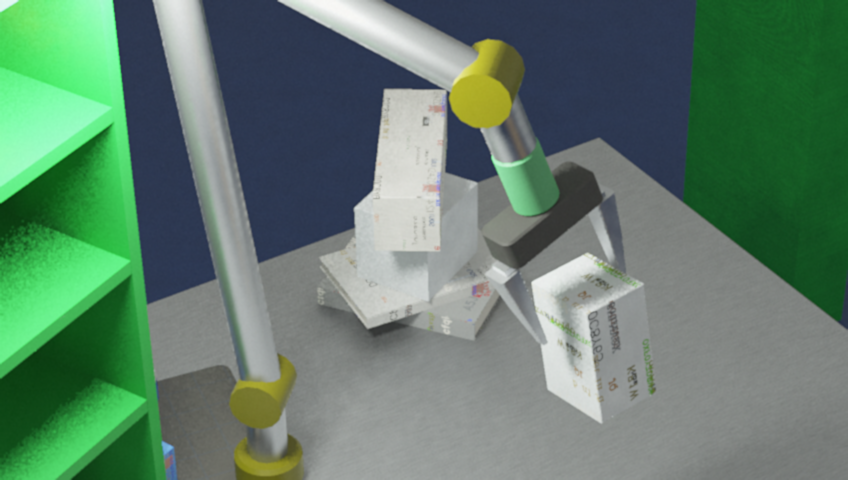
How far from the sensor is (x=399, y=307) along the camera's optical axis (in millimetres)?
2300

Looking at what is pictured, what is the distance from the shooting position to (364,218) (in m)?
2.292

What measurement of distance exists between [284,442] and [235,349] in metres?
0.126

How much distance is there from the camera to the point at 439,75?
5.763 ft

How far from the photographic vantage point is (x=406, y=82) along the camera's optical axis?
4074mm

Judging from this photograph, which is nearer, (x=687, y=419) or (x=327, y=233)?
(x=687, y=419)

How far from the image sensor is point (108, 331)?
6.388ft

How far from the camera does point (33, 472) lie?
1889 millimetres

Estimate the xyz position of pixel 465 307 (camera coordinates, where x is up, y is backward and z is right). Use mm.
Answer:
(-73, -2321, 45)

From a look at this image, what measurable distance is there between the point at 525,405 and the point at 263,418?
0.310m

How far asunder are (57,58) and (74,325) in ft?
0.967

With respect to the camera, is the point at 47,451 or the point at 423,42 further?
the point at 47,451

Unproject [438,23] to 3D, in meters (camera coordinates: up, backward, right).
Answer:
(0.431, -4.254, 0.029)

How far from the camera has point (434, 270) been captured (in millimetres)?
2296

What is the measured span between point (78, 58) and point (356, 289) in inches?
24.68

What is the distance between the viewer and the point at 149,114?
13.106ft

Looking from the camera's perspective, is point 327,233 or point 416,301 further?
point 327,233
